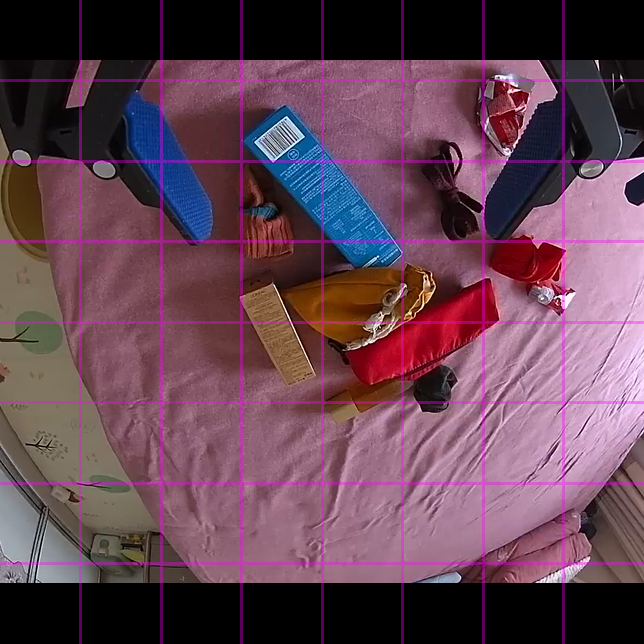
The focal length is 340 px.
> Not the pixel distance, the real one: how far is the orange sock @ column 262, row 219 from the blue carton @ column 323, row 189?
Approx. 6 cm
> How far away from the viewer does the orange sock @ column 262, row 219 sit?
Approx. 28 cm
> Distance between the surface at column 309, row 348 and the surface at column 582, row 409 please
Approx. 75 cm
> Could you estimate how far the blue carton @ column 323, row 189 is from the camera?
Approx. 27 cm
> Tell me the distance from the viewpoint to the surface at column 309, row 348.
Approx. 41 cm
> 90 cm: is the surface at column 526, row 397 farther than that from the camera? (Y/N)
N
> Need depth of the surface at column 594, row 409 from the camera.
Approx. 69 cm
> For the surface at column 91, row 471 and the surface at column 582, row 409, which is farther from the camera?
The surface at column 91, row 471
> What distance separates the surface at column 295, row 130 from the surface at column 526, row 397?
Approx. 61 cm
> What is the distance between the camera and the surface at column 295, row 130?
Approx. 24 cm
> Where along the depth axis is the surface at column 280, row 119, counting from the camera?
Approx. 23 cm
